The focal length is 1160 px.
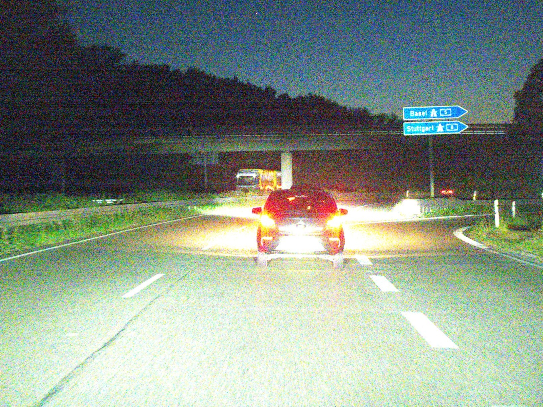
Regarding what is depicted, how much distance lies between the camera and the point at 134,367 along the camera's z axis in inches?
383

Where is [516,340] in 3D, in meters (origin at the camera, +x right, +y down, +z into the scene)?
(2.50, 1.38, 11.83)

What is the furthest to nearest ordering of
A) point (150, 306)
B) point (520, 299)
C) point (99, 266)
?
point (99, 266) > point (520, 299) > point (150, 306)

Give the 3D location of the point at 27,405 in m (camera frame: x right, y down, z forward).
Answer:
(-1.68, 1.39, 8.04)

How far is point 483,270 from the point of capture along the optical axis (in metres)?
21.6

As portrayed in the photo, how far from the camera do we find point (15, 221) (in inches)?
1087

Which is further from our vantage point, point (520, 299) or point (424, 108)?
point (424, 108)

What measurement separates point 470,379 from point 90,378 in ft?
9.94

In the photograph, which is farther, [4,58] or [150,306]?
[4,58]

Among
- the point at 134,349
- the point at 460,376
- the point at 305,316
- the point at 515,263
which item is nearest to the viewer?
the point at 460,376

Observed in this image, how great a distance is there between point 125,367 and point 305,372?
4.91 feet

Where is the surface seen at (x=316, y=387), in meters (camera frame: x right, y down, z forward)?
(0.35, 1.40, 8.90)

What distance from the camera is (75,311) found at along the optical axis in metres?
13.8

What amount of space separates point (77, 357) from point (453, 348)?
3.58 metres

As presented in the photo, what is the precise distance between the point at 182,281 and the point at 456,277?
4.86m

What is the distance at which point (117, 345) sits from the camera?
11.0m

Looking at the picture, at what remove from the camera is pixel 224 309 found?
1429cm

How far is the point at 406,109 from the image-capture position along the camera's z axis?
67801 millimetres

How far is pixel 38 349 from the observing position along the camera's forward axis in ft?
35.0

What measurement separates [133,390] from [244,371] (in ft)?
4.14

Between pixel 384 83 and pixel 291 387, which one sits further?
pixel 384 83

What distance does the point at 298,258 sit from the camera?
20402mm

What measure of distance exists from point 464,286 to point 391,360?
8.14 meters
